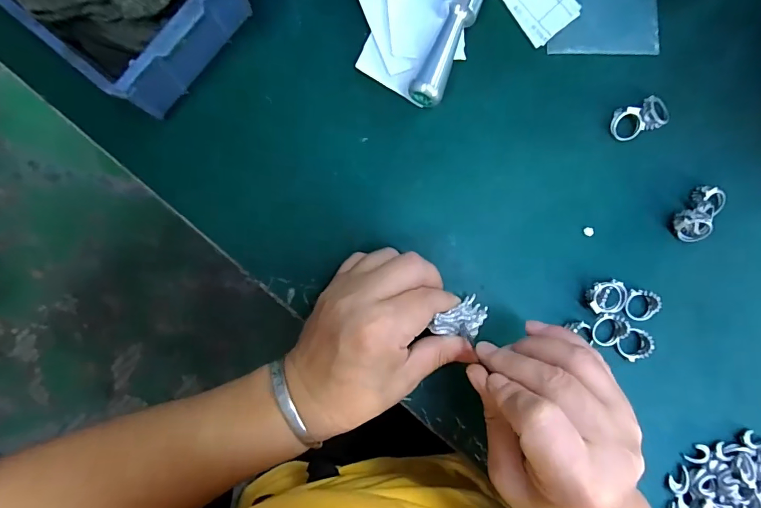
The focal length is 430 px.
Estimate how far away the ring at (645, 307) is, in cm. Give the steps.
Opposite edges: (625, 305), (661, 305)
Actual size ~ 2.5 cm
Size in the image = 661 - 625 = 36 px
Depth = focal length * actual size / size in the image = 430 * 2.5 / 36 = 29.9 cm
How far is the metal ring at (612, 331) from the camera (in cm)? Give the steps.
Opposite edges: (591, 331), (628, 331)
Actual size ~ 2.5 cm
Size in the image = 628 - 591 = 37 px
Depth = focal length * actual size / size in the image = 430 * 2.5 / 37 = 29.1 cm
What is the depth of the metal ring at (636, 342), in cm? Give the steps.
Opposite edges: (625, 330), (651, 354)
Actual size ~ 2.4 cm
Size in the image = sqrt((651 - 625)**2 + (354 - 330)**2) = 35 px
Depth = focal length * actual size / size in the image = 430 * 2.4 / 35 = 29.5 cm
